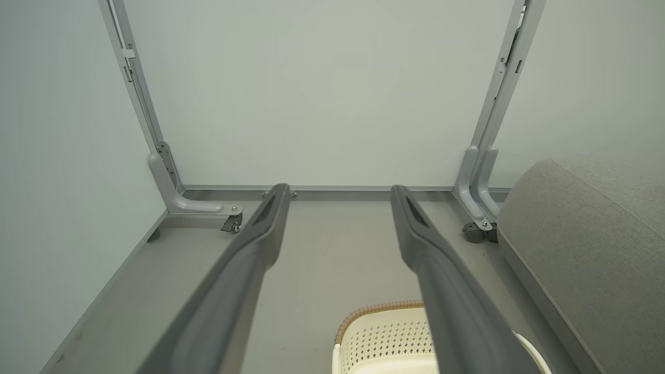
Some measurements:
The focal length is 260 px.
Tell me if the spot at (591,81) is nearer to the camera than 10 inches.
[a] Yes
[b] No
b
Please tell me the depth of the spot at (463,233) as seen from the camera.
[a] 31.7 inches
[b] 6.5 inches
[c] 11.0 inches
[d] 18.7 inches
a
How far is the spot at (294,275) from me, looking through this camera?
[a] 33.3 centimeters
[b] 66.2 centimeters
b
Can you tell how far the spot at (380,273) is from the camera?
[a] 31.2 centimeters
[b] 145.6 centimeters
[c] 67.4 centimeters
c
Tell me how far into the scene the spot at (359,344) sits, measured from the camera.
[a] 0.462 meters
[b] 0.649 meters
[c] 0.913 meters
a
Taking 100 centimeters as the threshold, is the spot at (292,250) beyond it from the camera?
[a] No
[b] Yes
a
